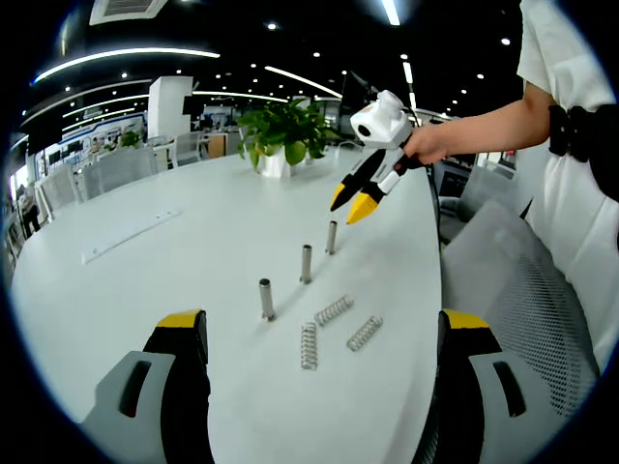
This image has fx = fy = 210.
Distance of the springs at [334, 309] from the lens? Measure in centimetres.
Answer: 23.4 centimeters
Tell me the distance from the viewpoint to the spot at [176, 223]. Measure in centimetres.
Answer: 38.0 centimeters
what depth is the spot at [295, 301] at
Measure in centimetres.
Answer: 24.7 centimeters
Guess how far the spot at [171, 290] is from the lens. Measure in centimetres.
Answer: 22.3 centimeters
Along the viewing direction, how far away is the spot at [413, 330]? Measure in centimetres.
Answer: 21.0 centimeters
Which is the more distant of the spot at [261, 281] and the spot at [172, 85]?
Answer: the spot at [172, 85]
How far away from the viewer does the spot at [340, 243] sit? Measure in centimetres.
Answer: 37.8 centimeters
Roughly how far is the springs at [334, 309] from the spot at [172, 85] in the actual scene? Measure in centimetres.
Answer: 643.5 centimeters
